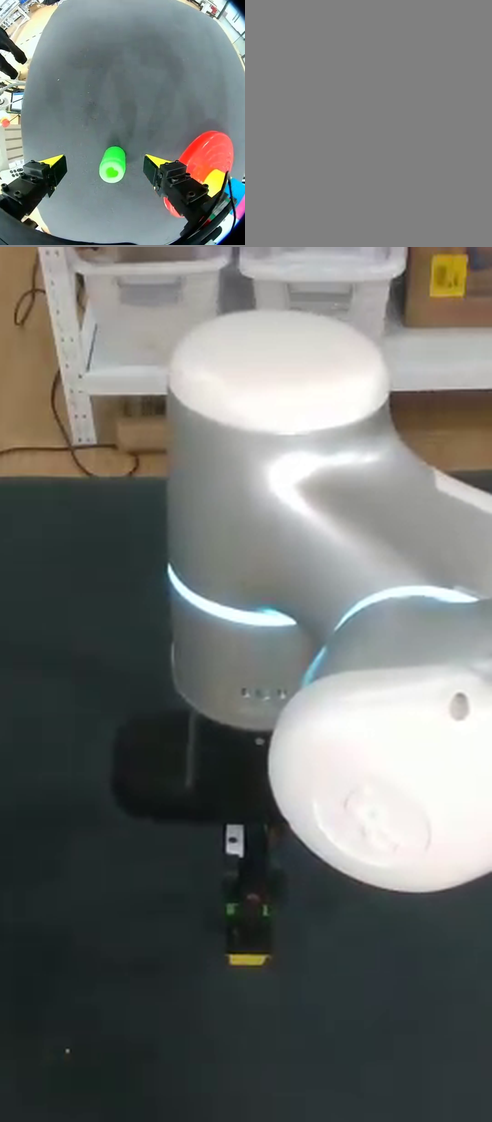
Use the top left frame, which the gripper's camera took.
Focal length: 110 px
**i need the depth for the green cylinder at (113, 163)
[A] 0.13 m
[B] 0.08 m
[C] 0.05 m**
B

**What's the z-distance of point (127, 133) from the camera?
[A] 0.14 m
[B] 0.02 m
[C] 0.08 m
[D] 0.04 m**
A

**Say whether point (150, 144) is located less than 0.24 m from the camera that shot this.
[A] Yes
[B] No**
A

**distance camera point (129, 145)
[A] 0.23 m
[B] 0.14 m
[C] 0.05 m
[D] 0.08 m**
B

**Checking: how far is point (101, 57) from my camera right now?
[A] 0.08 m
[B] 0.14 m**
B

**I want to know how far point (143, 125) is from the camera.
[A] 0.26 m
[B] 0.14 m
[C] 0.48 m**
B

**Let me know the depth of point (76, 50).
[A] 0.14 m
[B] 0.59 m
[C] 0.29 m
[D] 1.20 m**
A

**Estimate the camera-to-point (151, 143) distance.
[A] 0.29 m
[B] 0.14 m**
B

